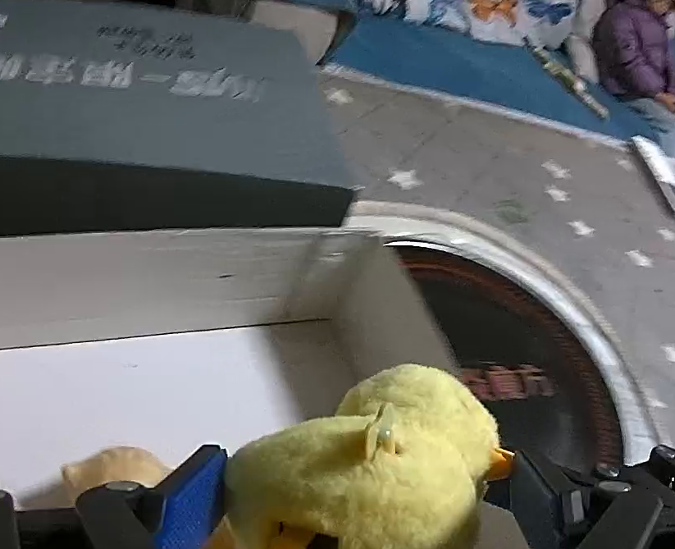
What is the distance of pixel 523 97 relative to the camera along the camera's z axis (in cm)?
153.8

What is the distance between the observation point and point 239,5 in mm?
1106

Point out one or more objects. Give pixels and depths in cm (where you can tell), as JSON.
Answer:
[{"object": "round dark inset", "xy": [522, 338], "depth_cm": 38.7}, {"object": "grey closed box", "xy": [87, 108], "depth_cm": 28.3}, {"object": "yellow plush duck", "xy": [382, 462]}]

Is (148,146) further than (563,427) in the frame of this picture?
No

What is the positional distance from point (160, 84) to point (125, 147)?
6.8 cm

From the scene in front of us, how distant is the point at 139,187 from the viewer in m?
0.27

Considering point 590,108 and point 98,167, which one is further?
point 590,108

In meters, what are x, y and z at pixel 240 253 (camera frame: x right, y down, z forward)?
(-0.044, -0.009, 0.270)

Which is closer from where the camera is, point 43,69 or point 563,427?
point 43,69

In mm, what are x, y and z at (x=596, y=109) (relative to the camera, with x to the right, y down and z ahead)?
(794, -520, 1695)

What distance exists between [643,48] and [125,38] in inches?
80.43

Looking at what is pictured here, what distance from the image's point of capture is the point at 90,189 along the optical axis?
26.2cm

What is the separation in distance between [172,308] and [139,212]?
4.9 cm

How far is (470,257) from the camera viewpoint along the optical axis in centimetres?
42.7

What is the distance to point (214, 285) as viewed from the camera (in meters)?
0.28

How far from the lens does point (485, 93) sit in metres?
1.46

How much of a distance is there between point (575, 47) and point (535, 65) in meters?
0.25

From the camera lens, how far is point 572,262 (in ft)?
1.54
